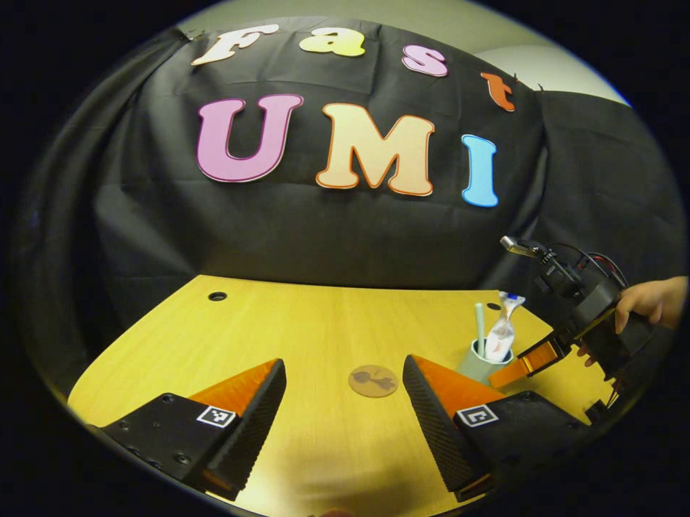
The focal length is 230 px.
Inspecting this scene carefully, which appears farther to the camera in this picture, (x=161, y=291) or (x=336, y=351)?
(x=161, y=291)

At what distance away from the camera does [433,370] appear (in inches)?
4.45

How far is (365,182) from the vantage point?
59.6 cm

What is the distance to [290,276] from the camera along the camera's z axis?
668mm

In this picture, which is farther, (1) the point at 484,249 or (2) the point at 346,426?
(1) the point at 484,249

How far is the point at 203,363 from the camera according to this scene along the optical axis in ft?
0.984

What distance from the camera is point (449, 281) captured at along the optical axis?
0.775m

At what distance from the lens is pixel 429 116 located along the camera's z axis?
0.543 m

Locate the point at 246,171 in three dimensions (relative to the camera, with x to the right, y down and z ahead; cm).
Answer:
(-25.3, -25.4, 51.7)

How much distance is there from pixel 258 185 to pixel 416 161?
450 millimetres

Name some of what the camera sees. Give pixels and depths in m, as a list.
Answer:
- coaster (374, 380): 0.327 m
- cup (478, 365): 0.273 m

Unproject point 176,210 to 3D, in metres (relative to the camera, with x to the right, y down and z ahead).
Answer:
(-0.472, -0.154, 0.505)

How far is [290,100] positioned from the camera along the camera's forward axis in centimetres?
45.5

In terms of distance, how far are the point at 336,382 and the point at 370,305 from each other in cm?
31.3

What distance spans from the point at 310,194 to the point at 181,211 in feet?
1.226

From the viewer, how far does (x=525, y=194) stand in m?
0.714

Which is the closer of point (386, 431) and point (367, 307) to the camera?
point (386, 431)

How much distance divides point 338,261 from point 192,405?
62.1 cm
